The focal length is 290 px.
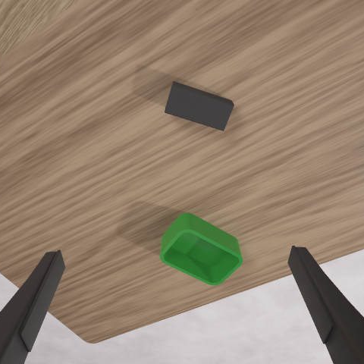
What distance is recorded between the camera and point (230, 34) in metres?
0.279

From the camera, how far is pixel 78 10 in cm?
27.0

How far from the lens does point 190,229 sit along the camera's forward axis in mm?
358

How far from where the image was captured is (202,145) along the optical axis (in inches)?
13.29

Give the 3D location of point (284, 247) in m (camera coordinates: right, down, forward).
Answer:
(0.146, 0.093, 0.416)

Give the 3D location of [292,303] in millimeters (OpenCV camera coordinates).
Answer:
(183, 201, 481)

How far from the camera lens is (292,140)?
0.334 meters

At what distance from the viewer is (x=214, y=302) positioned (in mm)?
480

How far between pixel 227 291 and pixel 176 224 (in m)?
0.166

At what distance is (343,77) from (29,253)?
46.0 cm

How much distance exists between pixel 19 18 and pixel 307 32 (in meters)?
0.930

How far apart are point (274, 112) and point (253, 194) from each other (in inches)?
4.24

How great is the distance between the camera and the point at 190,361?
0.570 meters

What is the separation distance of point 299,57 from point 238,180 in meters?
0.150

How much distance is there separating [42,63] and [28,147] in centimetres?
10.1

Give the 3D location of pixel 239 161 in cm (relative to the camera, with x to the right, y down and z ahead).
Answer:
(6.9, -2.4, 34.8)

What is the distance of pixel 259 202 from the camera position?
0.377 meters

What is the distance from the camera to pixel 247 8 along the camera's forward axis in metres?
0.268

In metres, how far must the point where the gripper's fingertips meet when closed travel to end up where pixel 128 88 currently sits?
0.230
